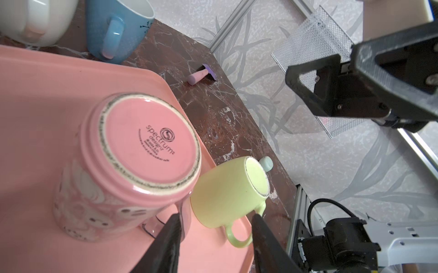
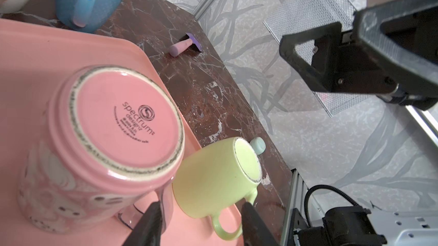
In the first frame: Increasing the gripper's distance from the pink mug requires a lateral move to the right.
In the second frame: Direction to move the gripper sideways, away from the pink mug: right.
